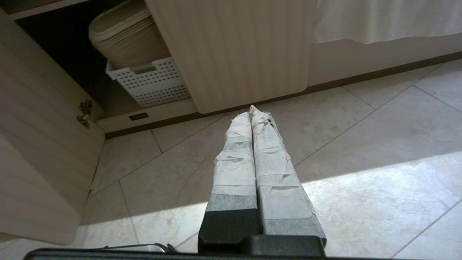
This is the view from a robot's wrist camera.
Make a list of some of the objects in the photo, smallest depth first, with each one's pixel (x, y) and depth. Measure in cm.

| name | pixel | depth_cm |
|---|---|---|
| white curtain | [366, 21] | 65.1 |
| beige plastic container | [127, 34] | 70.4 |
| white plastic basket | [158, 82] | 83.5 |

